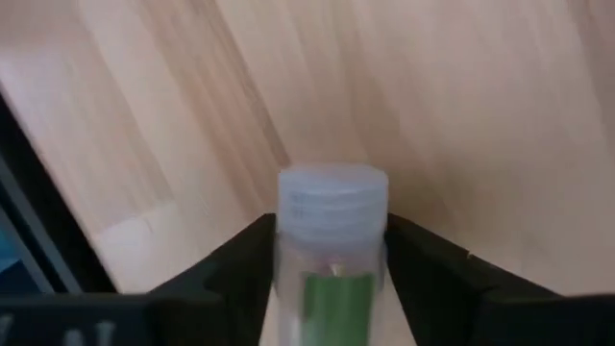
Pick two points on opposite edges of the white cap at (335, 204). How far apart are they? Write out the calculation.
Real size ≈ 3.2 cm
Endpoints: (279, 204), (387, 204)
Size in the image = 387 - 279 = 108 px
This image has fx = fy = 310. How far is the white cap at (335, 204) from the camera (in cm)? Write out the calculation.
Distance from the camera = focal length × real size / size in the image = 310 × 3.2 / 108 = 9.2 cm
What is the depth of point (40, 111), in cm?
12.1
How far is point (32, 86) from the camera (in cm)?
12.0
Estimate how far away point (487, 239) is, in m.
0.10
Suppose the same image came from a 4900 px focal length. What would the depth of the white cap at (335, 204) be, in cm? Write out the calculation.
Distance from the camera = focal length × real size / size in the image = 4900 × 3.2 / 108 = 145.2 cm
